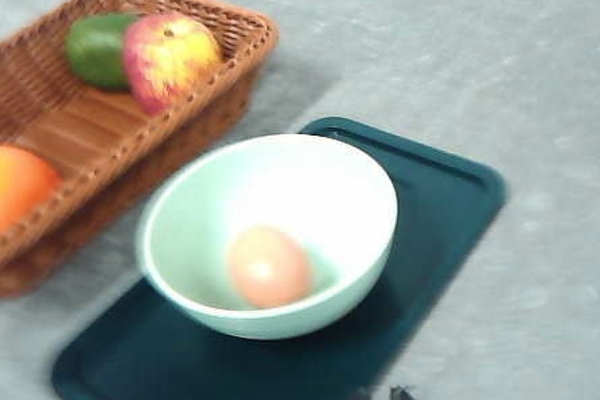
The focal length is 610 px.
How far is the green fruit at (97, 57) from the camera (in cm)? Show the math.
Actual size ≈ 5.1 cm
Endpoints: (94, 84), (103, 15)
Apparent size = √((103 - 94)² + (84 - 15)²) = 70 px
Distance = focal length × actual size / apparent size = 610 × 5.1 / 70 = 44.4 cm
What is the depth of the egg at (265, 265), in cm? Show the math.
Actual size ≈ 4.5 cm
Endpoints: (232, 277), (305, 253)
Apparent size = √((305 - 232)² + (277 - 253)²) = 77 px
Distance = focal length × actual size / apparent size = 610 × 4.5 / 77 = 35.6 cm
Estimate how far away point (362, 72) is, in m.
0.510
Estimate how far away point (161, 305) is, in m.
0.363
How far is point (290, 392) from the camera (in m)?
0.320
